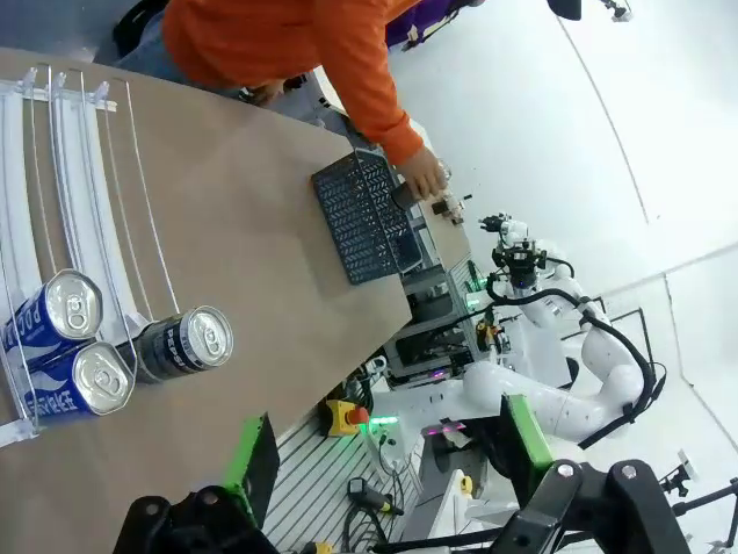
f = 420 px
Kindly provide the distance between the dispenser at x=67, y=195 and the point at x=554, y=175. I need it in centimeters.
Answer: Around 432.8 cm.
Please estimate how far the point at x=359, y=162 lies from the point at x=62, y=402. I need it in centimeters.
Answer: Just about 77.7 cm.
which is nearer, the dispenser at x=67, y=195 or the point at x=554, y=175
Answer: The dispenser at x=67, y=195.
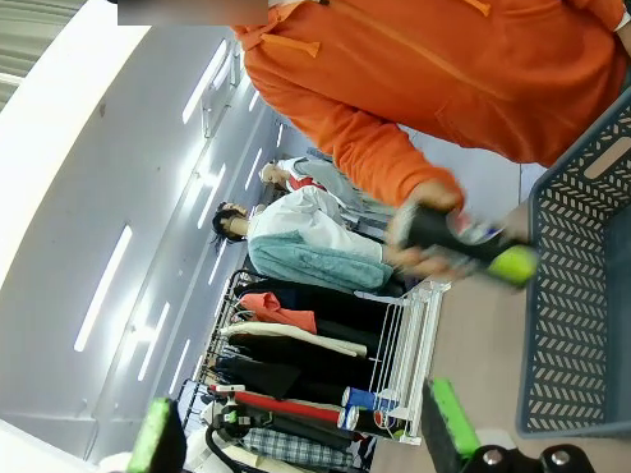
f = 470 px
Kindly provide the distance between the point at x=474, y=120 and the point at x=330, y=132. I need it in centimeters.
Answer: Around 21.8 cm.
Please estimate how far the point at x=517, y=82 lies from the point at x=598, y=55. I need it in centimeters.
Answer: Just about 14.5 cm.
which is nearer, the point at x=330, y=132 or the point at x=517, y=82
Answer: The point at x=517, y=82.
